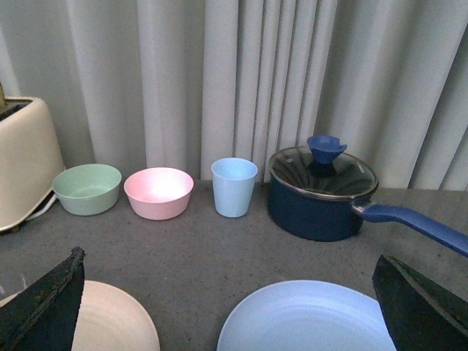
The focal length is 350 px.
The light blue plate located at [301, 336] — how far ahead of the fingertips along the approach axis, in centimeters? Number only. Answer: 17.8
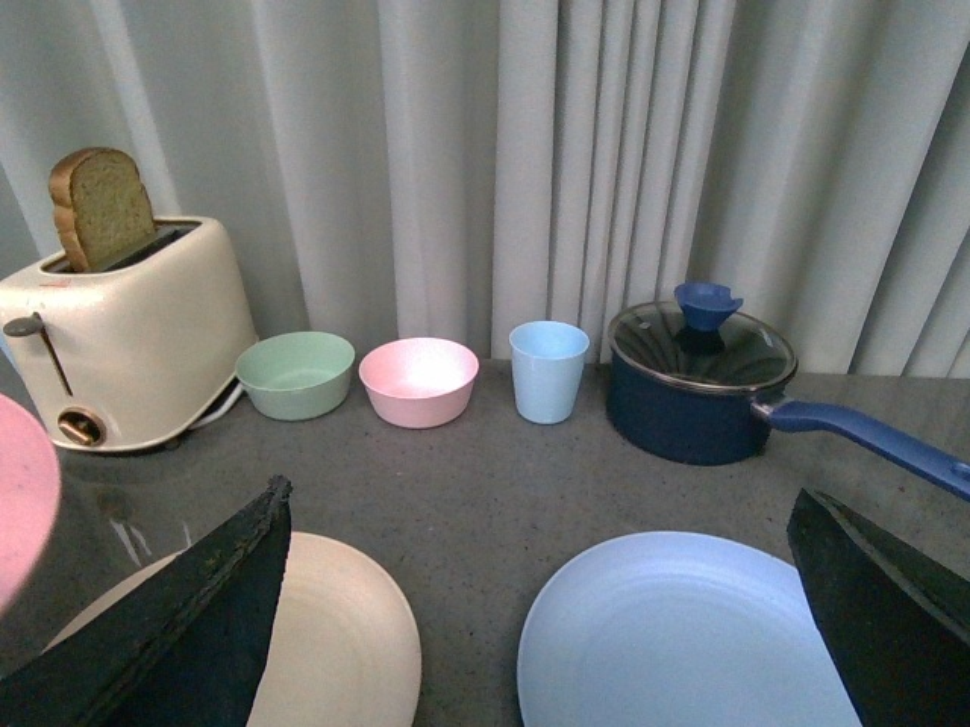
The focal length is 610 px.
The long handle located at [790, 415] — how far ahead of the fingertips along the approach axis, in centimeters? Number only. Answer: 32.0
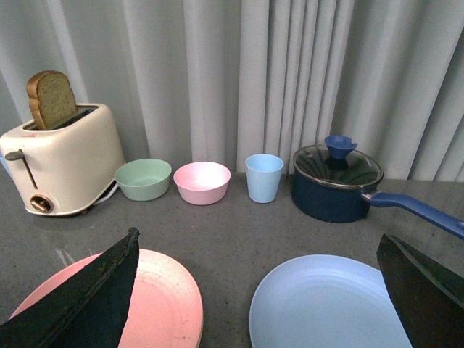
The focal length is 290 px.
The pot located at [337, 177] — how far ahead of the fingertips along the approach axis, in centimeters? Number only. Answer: 36.7
